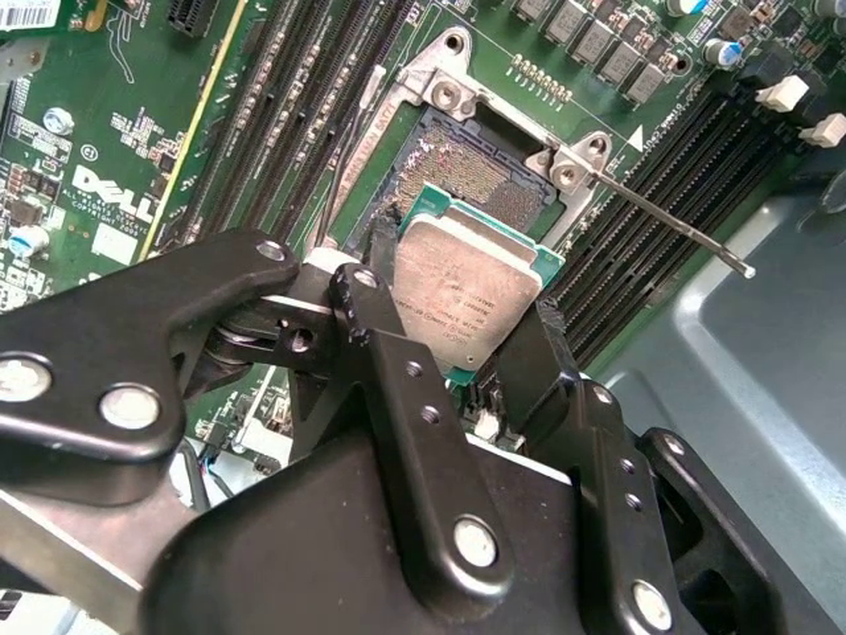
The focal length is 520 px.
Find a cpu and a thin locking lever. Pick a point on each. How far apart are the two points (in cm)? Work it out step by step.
Cpu: at (472, 281), depth ≈ 14.3 cm
Thin locking lever: at (677, 228), depth ≈ 17.2 cm
Offset across the image ≈ 7.3 cm
Depth offset = 17.2 - 14.3 = 2.9 cm
Total distance = sqrt(offset across the image^2 + depth offset^2) = sqrt(7.3^2 + 2.9^2) = 7.9 cm
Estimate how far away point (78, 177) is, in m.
0.169
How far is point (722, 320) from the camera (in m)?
0.181
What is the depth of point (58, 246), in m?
0.181
